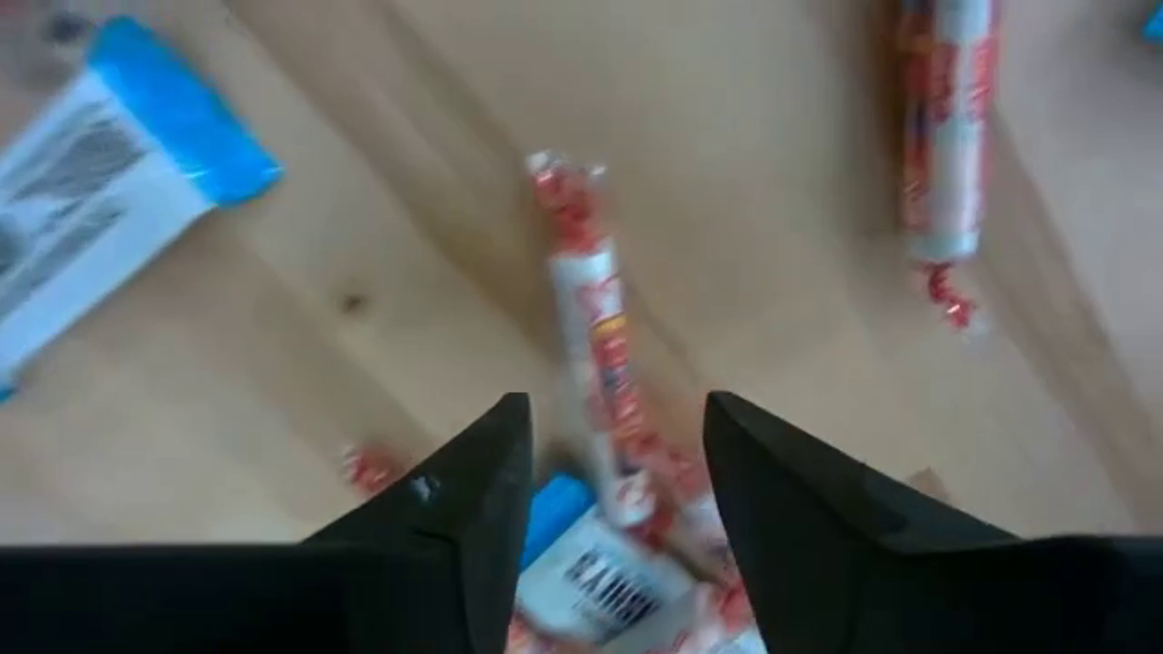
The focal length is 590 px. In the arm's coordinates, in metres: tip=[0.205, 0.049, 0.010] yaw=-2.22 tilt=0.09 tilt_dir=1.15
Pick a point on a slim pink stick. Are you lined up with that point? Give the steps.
Slim pink stick: at (596, 364)
Spot straight below the gripper: (636, 378)
Offset right in the picture ≈ -0.009 m
Offset up in the picture ≈ 0.003 m
Picture right, in the arm's axes = (cos(yaw), sin(yaw)) = (cos(-2.22), sin(-2.22)) = (-0.605, -0.797)
Picture up, in the arm's axes = (-sin(yaw), cos(yaw)) = (0.797, -0.605)
Move = offset right · picture right + offset up · picture up = -0.009 · (-0.605, -0.797) + 0.003 · (0.797, -0.605) = (0.008, 0.005) m
New position = tip + move = (0.205, 0.049) + (0.008, 0.005) = (0.213, 0.054) m
Length of the move = √(0.008² + 0.005²) = 0.009 m
Lined up (within 0.02 m)? 0.009 < 0.02, so yes
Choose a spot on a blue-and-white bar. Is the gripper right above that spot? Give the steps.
Blue-and-white bar: at (591, 591)
Spot straight below the gripper: (636, 378)
Offset right in the picture ≈ -0.009 m
Offset up in the picture ≈ -0.053 m
Picture right, in the arm's axes = (cos(yaw), sin(yaw)) = (cos(-2.22), sin(-2.22)) = (-0.605, -0.797)
Picture up, in the arm's axes = (-sin(yaw), cos(yaw)) = (0.797, -0.605)
Move = offset right · picture right + offset up · picture up = -0.009 · (-0.605, -0.797) + (-0.053) · (0.797, -0.605) = (-0.037, 0.039) m
New position = tip + move = (0.205, 0.049) + (-0.037, 0.039) = (0.168, 0.088) m
Length of the move = √((-0.037)² + 0.039²) = 0.054 m
Lined up (within 0.02 m)? 0.054 ≥ 0.02, so no
